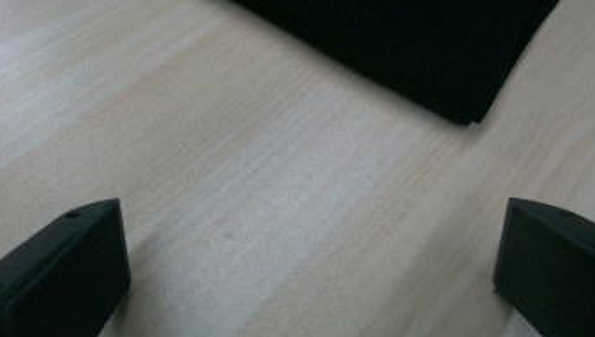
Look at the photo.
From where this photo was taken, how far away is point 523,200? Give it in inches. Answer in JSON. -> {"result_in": 3}
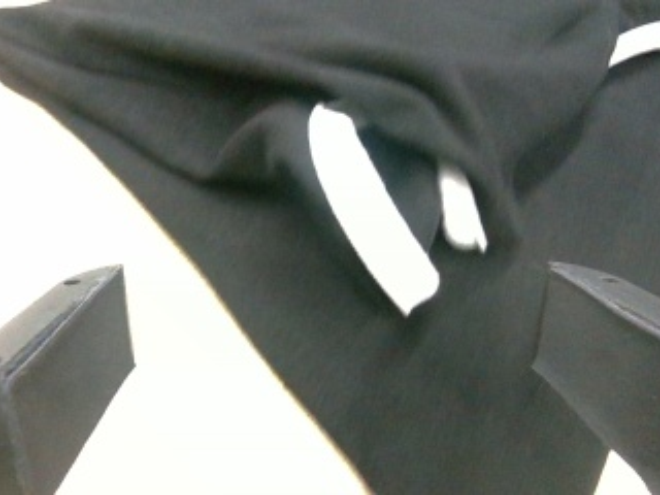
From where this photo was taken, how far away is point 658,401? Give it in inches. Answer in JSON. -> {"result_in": 3}
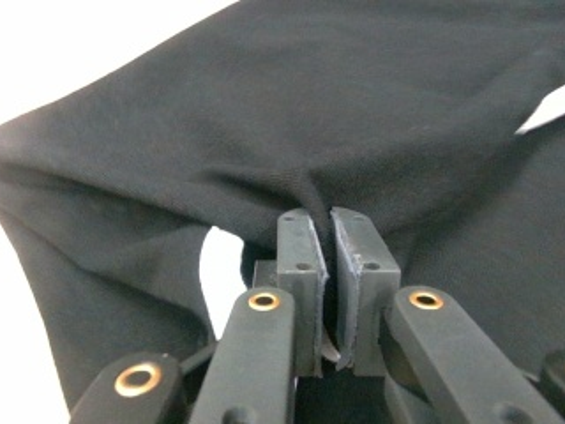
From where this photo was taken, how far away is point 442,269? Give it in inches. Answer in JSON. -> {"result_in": 5}
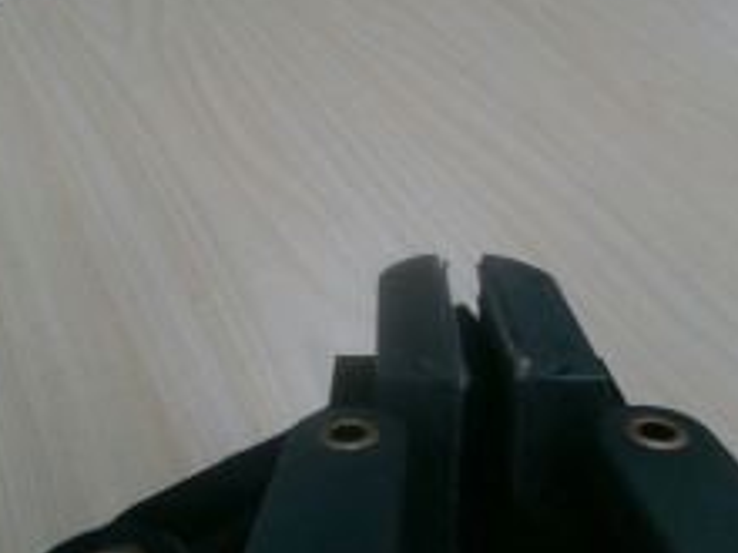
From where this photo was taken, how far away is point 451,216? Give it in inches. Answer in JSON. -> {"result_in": 11}
